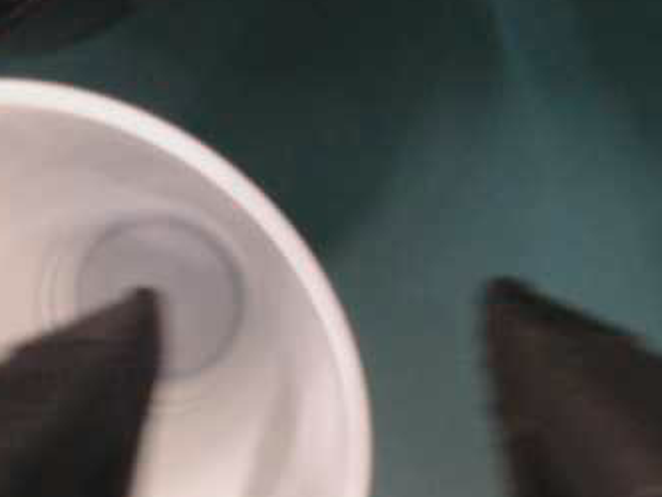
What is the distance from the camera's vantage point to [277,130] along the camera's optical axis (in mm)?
213

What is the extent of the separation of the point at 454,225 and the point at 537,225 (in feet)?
0.045

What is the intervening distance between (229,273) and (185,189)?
0.017 m

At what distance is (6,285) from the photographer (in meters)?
0.205

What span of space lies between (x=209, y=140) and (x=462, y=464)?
0.229ft

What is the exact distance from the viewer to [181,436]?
0.213 meters

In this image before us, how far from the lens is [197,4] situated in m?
0.210

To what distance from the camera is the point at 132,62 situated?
213mm

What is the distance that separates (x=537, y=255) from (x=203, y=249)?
0.183 feet

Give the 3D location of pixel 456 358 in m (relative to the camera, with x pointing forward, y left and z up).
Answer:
(0.217, -0.021, -0.019)

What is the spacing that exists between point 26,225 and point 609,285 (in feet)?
0.309

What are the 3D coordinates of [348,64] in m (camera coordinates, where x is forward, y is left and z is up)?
(0.210, -0.003, 0.030)

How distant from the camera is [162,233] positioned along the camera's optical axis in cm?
21.8

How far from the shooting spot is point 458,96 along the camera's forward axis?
0.210 metres

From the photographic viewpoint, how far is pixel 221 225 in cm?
21.5

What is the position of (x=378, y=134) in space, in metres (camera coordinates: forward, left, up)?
(0.212, -0.008, 0.019)

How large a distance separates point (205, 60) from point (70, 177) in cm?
3.3

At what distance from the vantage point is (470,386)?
0.715 feet
